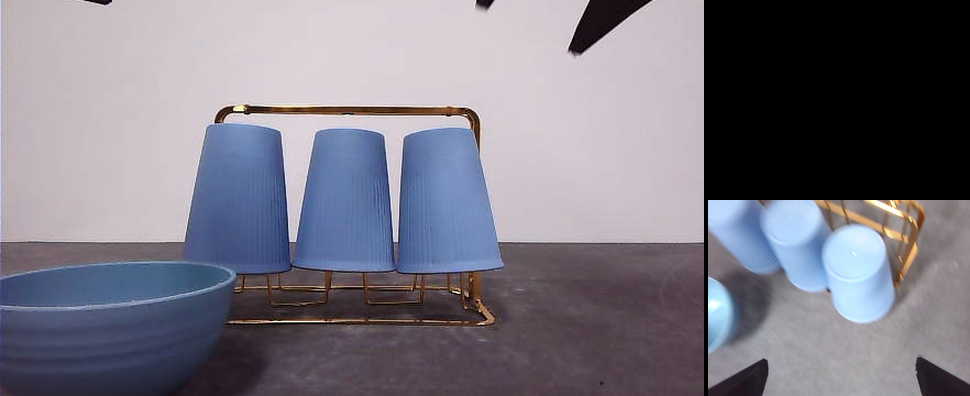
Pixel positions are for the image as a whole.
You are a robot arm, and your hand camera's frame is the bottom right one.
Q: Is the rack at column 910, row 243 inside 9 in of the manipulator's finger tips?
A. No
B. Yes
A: B. Yes
